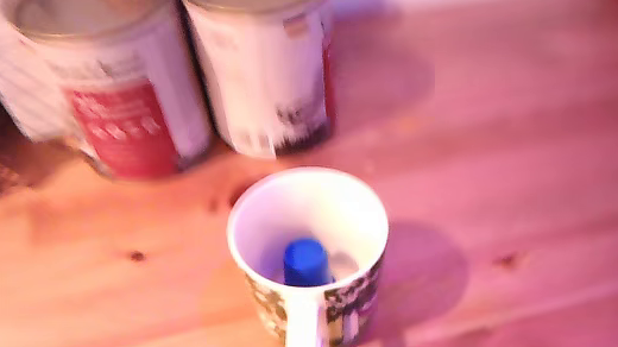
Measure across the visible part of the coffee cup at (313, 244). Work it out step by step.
Physical size: about 10.5 cm
Edges: (280, 171), (356, 337)
Size in pixels = sqrt((356 - 280)^2 + (337 - 171)^2) = 183 px
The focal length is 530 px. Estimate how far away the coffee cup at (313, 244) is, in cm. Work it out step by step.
Distance = focal length * physical size / size in pixels = 530 * 10.5 / 183 = 30.4 cm
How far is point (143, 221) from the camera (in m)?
0.381
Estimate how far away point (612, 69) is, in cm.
50.2
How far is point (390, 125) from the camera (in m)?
0.452
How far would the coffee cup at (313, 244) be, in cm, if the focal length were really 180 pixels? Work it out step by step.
Distance = focal length * physical size / size in pixels = 180 * 10.5 / 183 = 10.3 cm
